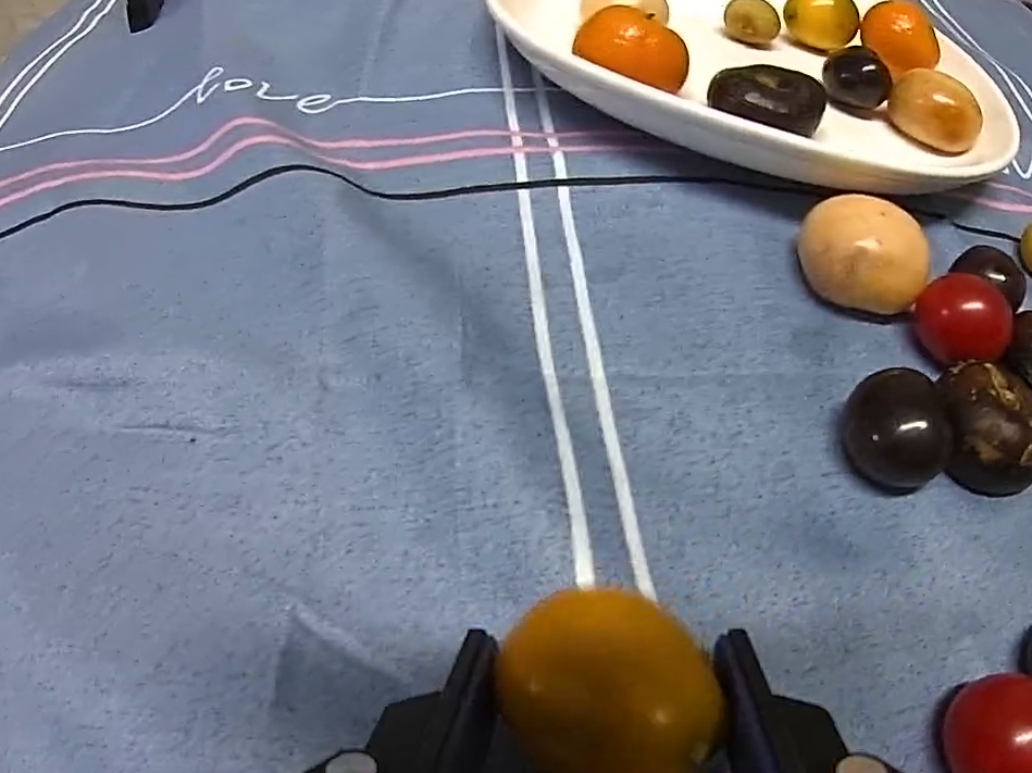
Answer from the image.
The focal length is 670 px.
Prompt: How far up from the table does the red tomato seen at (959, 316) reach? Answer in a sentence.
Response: The red tomato seen at (959, 316) stands 2.8 cm high.

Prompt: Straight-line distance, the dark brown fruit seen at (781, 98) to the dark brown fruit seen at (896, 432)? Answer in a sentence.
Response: Going straight from the dark brown fruit seen at (781, 98) to the dark brown fruit seen at (896, 432) covers 14.0 cm.

